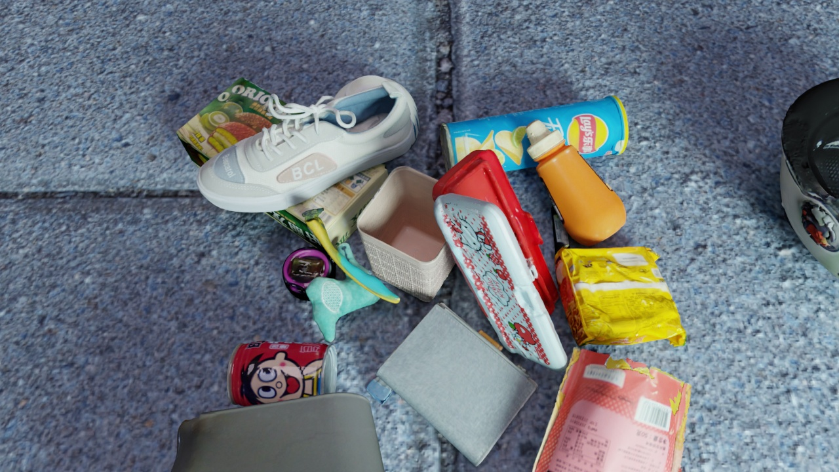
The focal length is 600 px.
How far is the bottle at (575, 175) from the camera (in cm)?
66.3
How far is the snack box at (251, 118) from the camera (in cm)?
71.8
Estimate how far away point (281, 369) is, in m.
0.554
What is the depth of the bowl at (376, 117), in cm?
75.0
